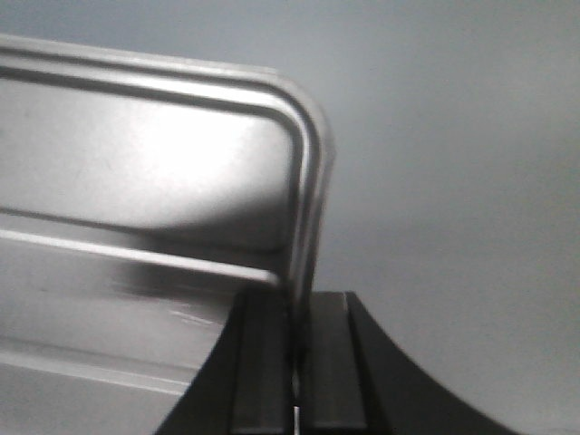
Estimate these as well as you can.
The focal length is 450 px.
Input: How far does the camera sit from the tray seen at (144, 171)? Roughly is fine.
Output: 0.13 m
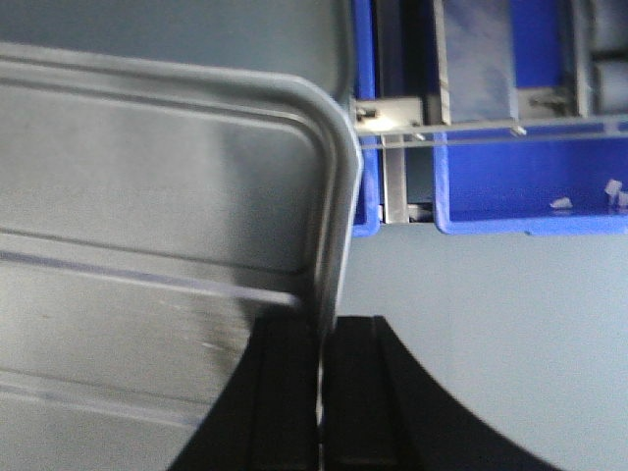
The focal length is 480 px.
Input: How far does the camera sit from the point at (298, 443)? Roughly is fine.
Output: 0.07 m
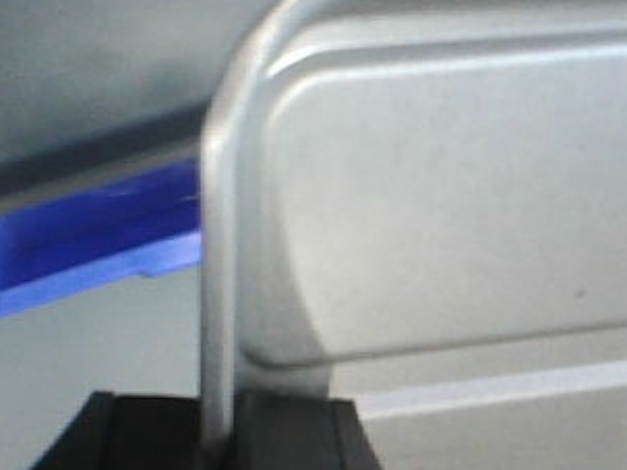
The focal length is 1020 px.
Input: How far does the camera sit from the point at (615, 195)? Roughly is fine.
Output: 0.16 m
